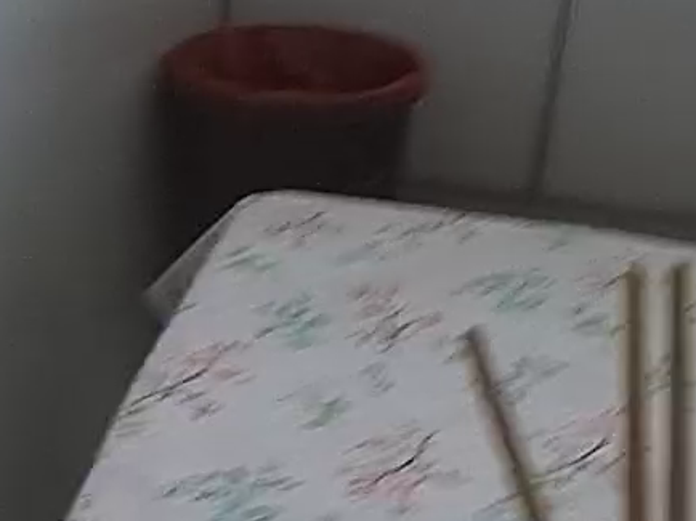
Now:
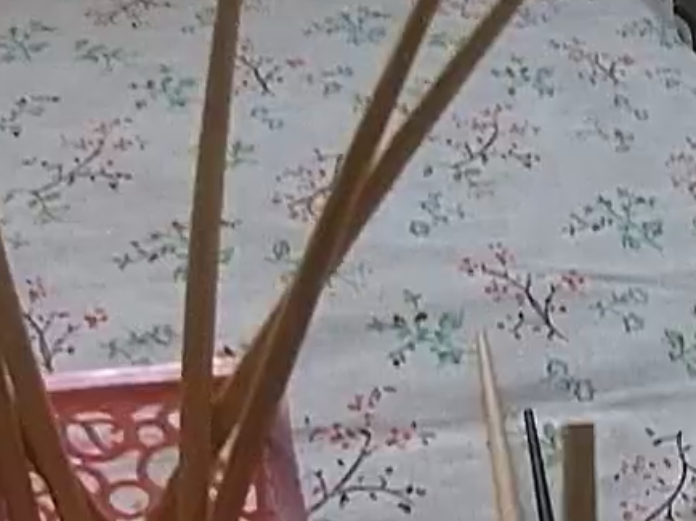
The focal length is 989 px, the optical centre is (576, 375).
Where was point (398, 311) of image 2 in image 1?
out of view
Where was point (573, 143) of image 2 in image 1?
out of view
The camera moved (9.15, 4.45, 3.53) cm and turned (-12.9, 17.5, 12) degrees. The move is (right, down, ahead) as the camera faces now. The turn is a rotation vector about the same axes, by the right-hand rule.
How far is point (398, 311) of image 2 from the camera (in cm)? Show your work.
In image 1: out of view, so can't triangulate
Estimated depth ~ 39.1 cm
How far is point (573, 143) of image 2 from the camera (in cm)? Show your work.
In image 1: out of view, so can't triangulate
Estimated depth ~ 50.3 cm
